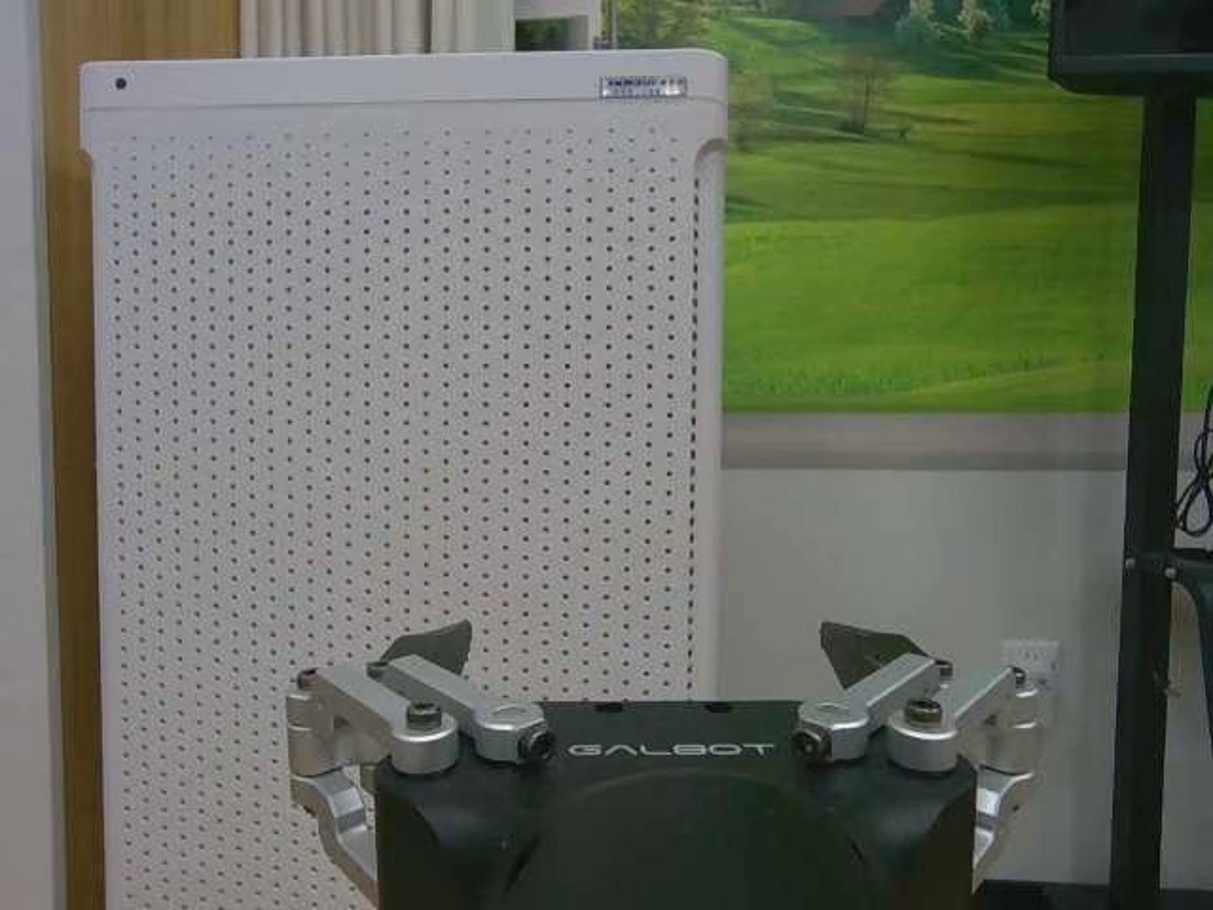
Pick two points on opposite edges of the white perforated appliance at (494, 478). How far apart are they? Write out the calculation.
Physical span ≈ 53.7 cm
Edges: (101, 489), (716, 473)
Span in pixels = √((716 − 101)² + (489 − 473)²) = 615 px
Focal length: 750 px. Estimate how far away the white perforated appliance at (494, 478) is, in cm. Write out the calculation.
Distance from the camera = focal length × physical span / span in pixels = 750 × 53.7 / 615 = 65.5 cm
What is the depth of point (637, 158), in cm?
60.3
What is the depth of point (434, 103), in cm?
61.2
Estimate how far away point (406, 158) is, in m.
0.616
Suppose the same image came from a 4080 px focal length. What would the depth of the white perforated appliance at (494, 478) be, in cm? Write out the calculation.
Distance from the camera = focal length × physical span / span in pixels = 4080 × 53.7 / 615 = 356.3 cm
